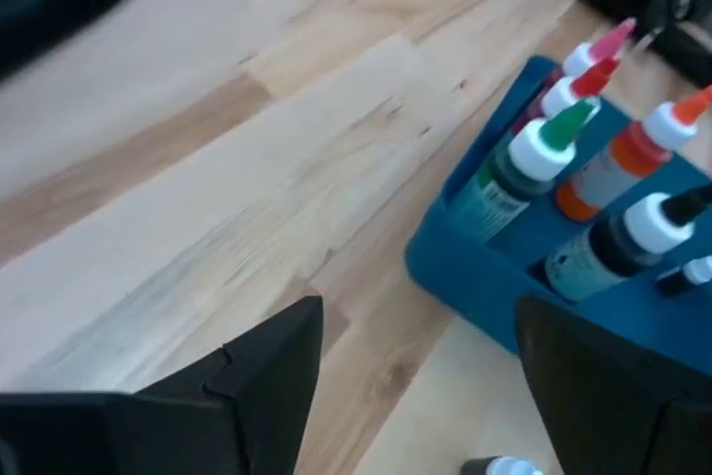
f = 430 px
Reaching the small white round cap located at [669, 132] means the fingers travel 16.1 cm right, 3.0 cm up and 16.7 cm forward.
